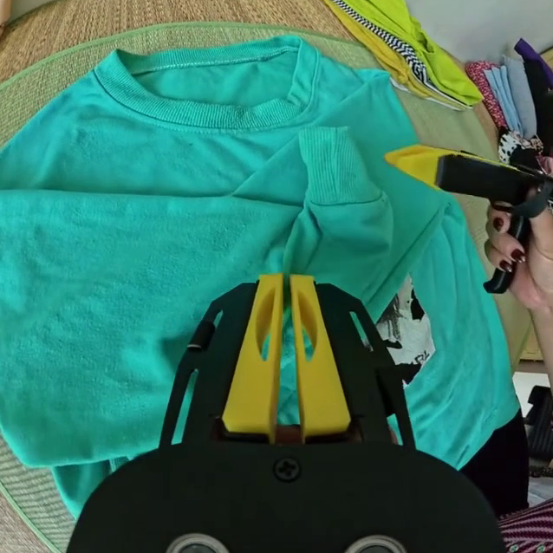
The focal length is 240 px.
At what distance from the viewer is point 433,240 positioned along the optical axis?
0.875 feet

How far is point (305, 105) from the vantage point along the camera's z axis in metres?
0.228

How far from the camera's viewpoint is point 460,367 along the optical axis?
26.0 cm

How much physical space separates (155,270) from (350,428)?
0.151 metres

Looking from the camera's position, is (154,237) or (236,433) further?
(154,237)

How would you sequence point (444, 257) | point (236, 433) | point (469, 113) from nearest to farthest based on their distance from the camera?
1. point (236, 433)
2. point (444, 257)
3. point (469, 113)

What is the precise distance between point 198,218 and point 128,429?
15.6 cm

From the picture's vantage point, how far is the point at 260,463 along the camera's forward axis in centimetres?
4.6

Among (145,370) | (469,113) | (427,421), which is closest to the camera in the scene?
(145,370)

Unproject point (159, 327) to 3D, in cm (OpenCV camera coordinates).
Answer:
(-7.7, 3.3, 14.8)

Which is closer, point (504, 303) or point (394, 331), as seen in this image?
point (394, 331)

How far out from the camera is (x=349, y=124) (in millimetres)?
243

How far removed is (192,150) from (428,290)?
29.6cm

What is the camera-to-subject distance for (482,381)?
27.3 cm

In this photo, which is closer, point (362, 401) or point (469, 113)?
point (362, 401)

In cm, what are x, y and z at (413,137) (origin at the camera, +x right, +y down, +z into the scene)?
(19.3, -20.2, 28.4)

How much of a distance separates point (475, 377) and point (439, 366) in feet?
0.344

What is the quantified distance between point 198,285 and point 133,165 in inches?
4.47

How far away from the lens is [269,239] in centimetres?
18.8

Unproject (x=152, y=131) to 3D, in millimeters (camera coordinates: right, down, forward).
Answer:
(-107, -125, 173)

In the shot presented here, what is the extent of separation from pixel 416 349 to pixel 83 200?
0.348 m

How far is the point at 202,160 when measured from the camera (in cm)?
18.6

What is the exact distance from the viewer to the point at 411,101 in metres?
0.348
